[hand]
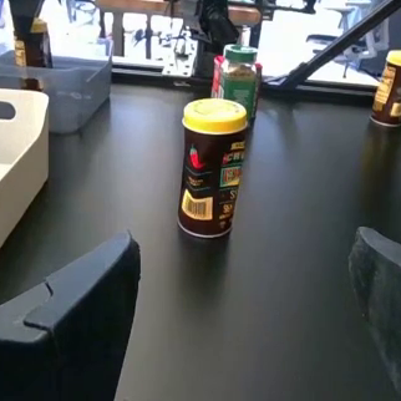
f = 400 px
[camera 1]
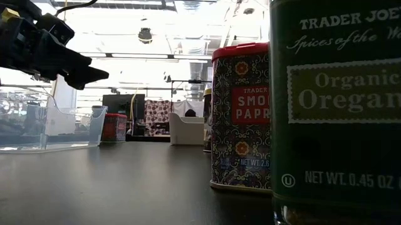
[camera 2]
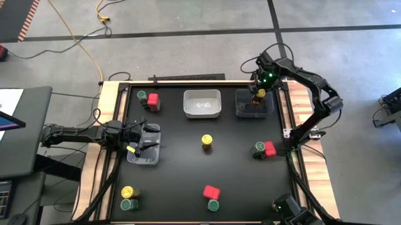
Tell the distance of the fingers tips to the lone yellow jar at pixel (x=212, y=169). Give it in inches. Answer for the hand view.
8.6 in.
